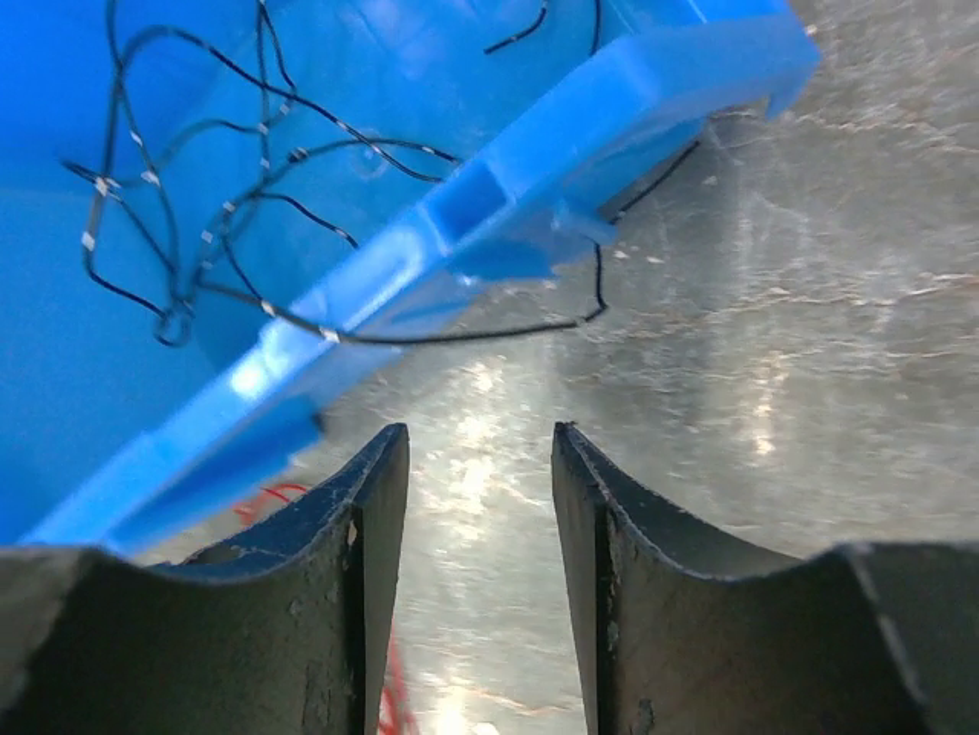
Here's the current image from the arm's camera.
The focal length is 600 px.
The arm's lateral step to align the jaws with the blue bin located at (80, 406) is 13 cm left.
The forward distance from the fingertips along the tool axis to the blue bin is 4 cm.
